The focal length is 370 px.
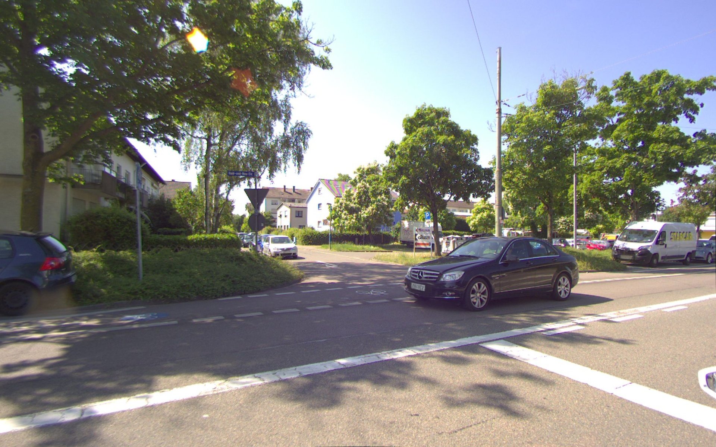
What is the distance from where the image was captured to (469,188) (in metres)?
26.3

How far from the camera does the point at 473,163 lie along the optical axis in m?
24.3

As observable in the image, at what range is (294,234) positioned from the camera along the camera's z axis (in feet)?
168

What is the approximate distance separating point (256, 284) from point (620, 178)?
2441cm

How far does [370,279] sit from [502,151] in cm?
1150

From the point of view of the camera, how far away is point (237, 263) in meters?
10.8

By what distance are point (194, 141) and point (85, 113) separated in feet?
28.5

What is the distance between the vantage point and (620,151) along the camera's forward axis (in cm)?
2533

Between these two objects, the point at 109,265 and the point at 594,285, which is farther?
the point at 594,285

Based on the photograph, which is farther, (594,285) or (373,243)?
(373,243)

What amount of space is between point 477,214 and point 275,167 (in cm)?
3931

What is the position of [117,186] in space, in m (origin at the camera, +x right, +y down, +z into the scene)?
(-12.57, -1.97, 18.96)

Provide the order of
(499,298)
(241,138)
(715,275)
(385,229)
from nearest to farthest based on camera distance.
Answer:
(499,298), (715,275), (241,138), (385,229)

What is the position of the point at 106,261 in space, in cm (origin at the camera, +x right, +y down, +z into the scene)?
(-660, 88, 952)

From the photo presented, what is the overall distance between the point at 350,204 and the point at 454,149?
1888cm

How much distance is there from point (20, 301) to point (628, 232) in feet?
90.9

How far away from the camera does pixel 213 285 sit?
892 cm

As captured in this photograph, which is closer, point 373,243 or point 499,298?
point 499,298

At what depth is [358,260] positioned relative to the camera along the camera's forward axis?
20052 millimetres

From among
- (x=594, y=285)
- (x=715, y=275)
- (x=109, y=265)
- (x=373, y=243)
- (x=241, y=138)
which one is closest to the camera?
(x=109, y=265)

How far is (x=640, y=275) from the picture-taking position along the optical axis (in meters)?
14.2

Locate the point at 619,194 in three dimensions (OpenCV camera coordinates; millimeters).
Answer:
(19375, -2264, 27503)

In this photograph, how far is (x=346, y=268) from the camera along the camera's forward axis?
15.6 meters
